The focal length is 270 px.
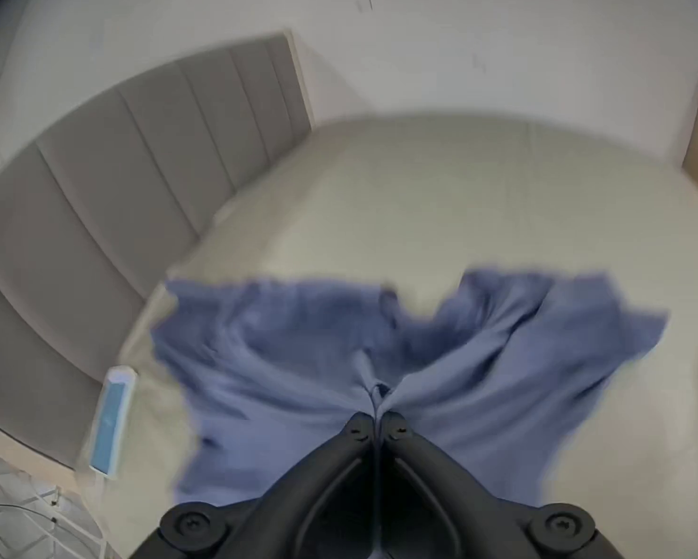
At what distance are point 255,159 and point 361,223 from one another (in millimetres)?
410

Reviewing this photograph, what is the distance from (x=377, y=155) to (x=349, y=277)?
367mm

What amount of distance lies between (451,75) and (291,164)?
0.58 meters

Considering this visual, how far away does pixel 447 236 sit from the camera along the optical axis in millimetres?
335

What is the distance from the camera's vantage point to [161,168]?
38.5 centimetres

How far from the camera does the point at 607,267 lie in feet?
0.80

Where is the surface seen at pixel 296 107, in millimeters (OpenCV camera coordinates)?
(-181, -561, 758)

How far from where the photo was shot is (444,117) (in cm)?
72.6

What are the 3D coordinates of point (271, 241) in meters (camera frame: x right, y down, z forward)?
(-0.123, -0.061, 0.413)

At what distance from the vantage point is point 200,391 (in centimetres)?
24.6

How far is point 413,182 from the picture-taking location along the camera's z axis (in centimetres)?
44.7

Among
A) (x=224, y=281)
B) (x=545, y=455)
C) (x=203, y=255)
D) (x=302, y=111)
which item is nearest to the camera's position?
(x=545, y=455)

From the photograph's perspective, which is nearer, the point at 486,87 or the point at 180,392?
the point at 180,392

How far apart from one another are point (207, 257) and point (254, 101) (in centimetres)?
44.0

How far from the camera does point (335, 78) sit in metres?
0.77

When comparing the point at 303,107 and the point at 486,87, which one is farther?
the point at 303,107

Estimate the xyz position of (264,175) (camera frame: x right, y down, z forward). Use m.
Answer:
(-0.217, -0.266, 0.637)

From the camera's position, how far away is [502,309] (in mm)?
219

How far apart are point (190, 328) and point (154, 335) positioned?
0.07 meters

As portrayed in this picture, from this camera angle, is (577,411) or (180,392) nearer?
(577,411)

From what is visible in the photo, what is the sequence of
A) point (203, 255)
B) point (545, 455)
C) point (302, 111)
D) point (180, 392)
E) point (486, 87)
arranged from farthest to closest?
point (302, 111), point (486, 87), point (203, 255), point (180, 392), point (545, 455)

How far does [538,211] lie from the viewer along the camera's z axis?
33.7 centimetres

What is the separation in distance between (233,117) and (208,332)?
50.4cm
